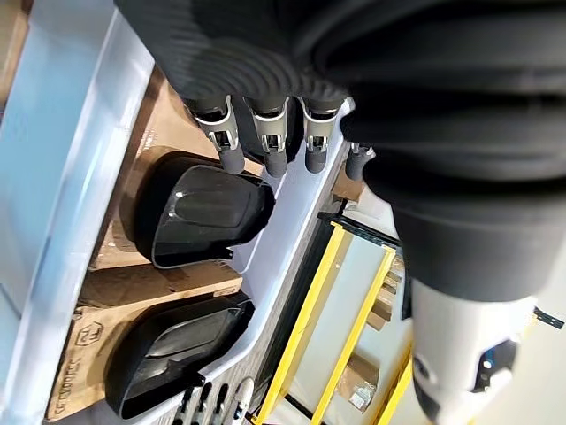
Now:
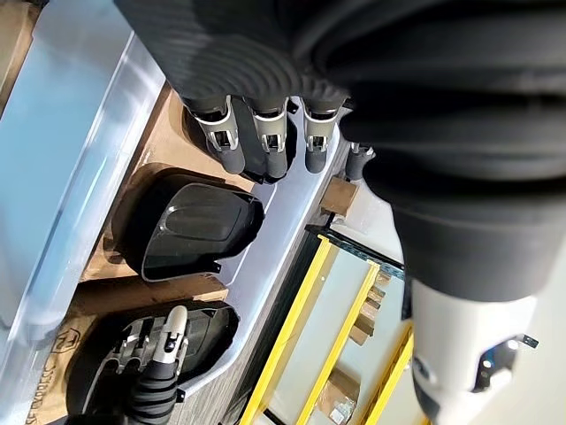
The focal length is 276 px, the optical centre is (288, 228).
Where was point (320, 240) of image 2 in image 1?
[333, 227]
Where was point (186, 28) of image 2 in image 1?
on the gripper
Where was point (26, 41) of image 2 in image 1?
[23, 29]
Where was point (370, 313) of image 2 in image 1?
[387, 299]
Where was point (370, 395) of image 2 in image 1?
[389, 379]
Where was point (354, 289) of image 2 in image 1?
[369, 276]
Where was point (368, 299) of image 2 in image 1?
[384, 285]
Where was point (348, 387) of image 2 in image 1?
[368, 372]
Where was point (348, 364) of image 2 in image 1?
[366, 349]
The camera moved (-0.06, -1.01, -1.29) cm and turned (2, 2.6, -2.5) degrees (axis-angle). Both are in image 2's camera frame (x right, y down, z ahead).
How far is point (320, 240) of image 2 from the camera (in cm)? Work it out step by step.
In image 1: (333, 227)
Lens distortion: small
With the camera's turn undone = (333, 227) rotated by (-2, -2.6, 2.5) degrees = (320, 238)
Parallax in y = 238 - 240 = -2 px, too small to triangulate
Depth ≈ 132.4 cm
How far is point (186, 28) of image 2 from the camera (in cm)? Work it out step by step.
In image 1: it moves with the camera, so can't triangulate
Depth ≈ 6.9 cm
